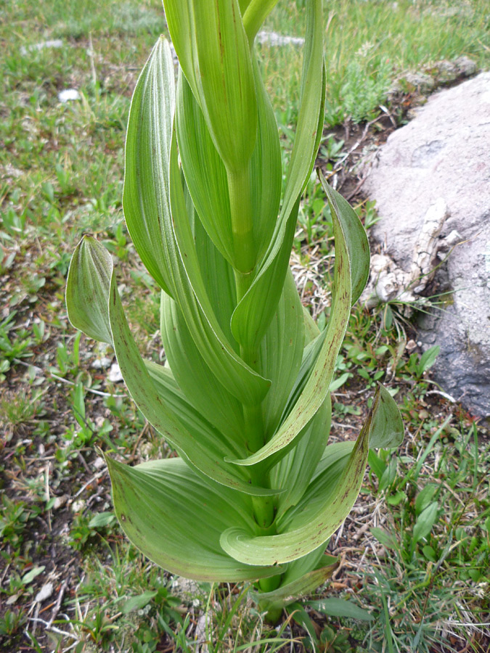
(1) Estimate the distance from the camera to the thick stalk at <251, 359>. Use a full sentence.
Solution: The thick stalk at <251, 359> lies at roughly 0.623 metres from the camera.
